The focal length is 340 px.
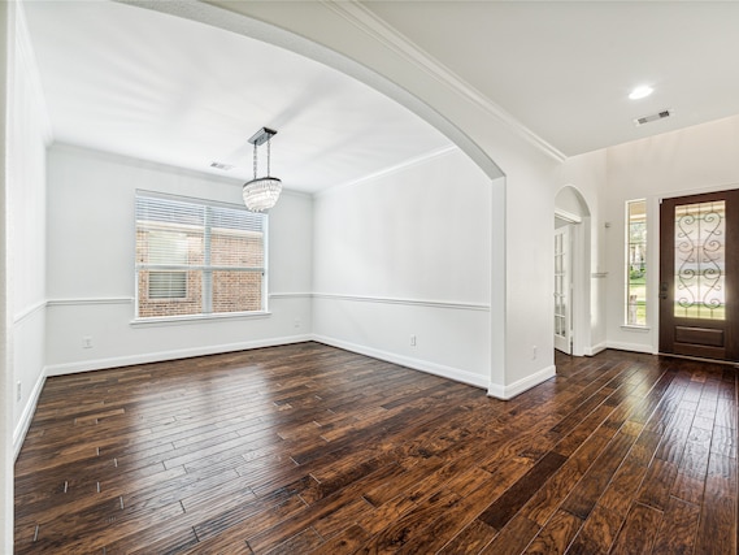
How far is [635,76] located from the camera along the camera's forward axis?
234cm

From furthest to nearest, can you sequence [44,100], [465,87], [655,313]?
[655,313], [44,100], [465,87]

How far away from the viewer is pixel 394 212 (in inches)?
183

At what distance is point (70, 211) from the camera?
4.28 m

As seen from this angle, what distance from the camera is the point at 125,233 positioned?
183 inches

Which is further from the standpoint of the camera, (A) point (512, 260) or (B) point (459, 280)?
(B) point (459, 280)

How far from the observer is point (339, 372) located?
4184 mm

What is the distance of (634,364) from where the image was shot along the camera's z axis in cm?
428

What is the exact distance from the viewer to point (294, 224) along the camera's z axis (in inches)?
242

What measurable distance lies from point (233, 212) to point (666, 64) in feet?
17.7

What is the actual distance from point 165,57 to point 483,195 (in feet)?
9.67

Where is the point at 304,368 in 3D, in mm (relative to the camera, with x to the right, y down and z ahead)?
(-812, 1161, 4387)

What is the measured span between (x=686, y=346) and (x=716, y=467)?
138 inches

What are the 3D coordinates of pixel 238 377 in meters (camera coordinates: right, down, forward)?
(-1.50, 1.16, 4.01)

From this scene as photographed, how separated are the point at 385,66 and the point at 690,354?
5.57 m

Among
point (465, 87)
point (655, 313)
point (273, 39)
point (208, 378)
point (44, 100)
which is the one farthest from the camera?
point (655, 313)

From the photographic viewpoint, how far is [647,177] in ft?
16.3

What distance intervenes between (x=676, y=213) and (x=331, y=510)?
590 centimetres

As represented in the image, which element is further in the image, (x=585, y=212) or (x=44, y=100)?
(x=585, y=212)

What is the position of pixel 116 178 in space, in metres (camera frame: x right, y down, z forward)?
(-3.24, -1.27, 4.57)

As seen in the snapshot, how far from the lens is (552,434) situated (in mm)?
2441

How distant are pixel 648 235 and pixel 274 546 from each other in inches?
237

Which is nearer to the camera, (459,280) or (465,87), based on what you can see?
(465,87)
